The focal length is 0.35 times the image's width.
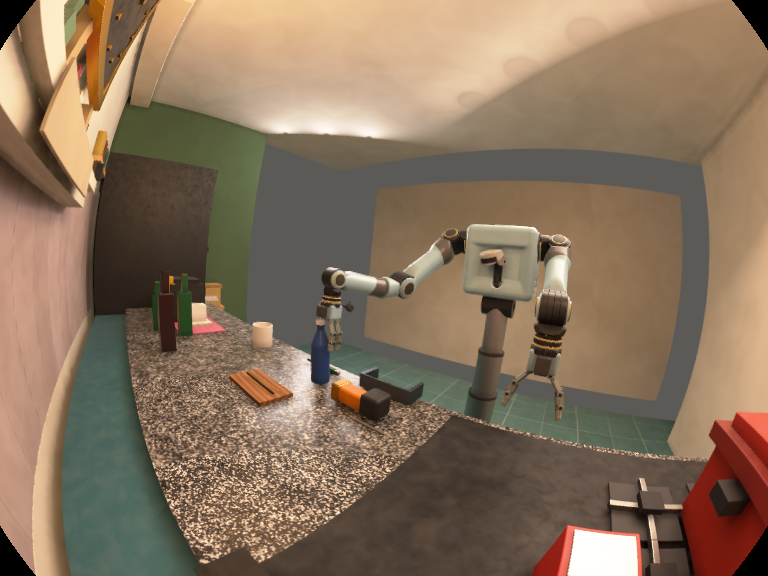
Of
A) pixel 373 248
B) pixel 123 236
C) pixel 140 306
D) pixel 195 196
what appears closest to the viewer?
pixel 123 236

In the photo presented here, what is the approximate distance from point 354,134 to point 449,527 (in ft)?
10.061

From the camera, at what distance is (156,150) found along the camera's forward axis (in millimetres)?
1611

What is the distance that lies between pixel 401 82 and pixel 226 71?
1336 mm

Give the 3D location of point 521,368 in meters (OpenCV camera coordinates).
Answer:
(1.881, 1.101, 3.289)

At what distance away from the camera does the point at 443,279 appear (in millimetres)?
3990

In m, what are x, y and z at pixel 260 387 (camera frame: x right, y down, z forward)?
(-0.380, 0.307, 0.742)

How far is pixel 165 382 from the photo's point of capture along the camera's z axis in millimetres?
636

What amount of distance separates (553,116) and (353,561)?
2.663 meters

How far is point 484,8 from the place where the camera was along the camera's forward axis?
30.75 inches

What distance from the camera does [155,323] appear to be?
103.7 centimetres

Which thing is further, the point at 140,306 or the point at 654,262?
the point at 654,262

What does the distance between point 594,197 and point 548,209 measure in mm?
689

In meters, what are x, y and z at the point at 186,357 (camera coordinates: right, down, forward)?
(-0.783, 0.276, 0.858)

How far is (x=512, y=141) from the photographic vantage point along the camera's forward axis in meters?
2.232

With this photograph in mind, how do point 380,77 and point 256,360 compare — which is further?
point 380,77

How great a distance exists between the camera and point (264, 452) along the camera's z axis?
1.559ft

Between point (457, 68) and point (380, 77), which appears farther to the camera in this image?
point (380, 77)

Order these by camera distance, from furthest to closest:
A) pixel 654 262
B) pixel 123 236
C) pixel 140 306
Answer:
pixel 654 262
pixel 140 306
pixel 123 236

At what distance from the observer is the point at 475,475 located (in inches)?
18.17

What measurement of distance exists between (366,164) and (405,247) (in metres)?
1.491

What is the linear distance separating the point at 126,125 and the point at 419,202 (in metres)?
4.048

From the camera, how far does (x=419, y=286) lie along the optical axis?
4.232 meters
